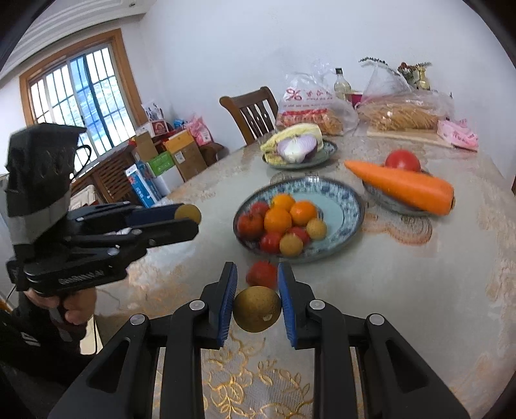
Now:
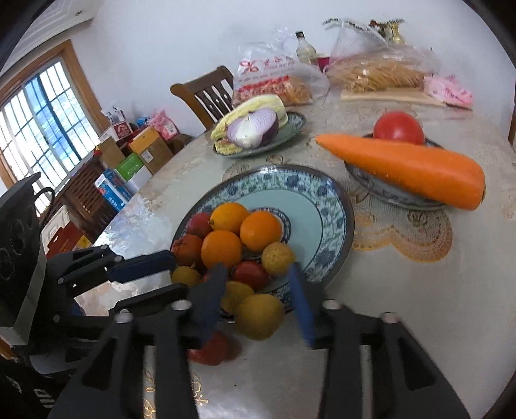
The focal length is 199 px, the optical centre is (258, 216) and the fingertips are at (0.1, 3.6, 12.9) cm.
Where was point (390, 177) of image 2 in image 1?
[390, 191]
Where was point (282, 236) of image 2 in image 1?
[317, 217]
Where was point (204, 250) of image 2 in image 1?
[266, 219]
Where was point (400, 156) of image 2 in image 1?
[397, 178]
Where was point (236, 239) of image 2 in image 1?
[288, 215]
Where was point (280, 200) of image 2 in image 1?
[316, 199]
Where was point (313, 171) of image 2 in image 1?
[340, 184]
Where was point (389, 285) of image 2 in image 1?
[383, 253]
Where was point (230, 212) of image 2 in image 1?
[284, 199]
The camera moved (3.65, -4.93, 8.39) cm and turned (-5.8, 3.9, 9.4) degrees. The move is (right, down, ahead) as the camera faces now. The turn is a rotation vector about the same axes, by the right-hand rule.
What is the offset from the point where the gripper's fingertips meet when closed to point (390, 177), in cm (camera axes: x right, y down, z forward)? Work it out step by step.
Match in image 1: (390, 191)
Lens distortion: too large to triangulate
Depth ~ 14.1 cm
Right of the camera ~ 11.3 cm
Down from the camera ~ -3.4 cm
Offset = (right, down, depth) - fingertips = (11.3, -3.4, 14.1) - (0.1, 3.6, 12.9) = (11.2, -7.0, 1.2) cm
Would closing now pinch that exact spot? no
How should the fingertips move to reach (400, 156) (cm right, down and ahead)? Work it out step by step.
Match in image 1: (397, 178)
Lens distortion: too large to triangulate
Depth ~ 12.6 cm
Right of the camera ~ 11.5 cm
Down from the camera ~ -4.9 cm
Offset = (right, down, depth) - fingertips = (11.5, -4.9, 12.6) - (0.1, 3.6, 12.9) = (11.4, -8.5, -0.3) cm
Would closing now pinch that exact spot? no
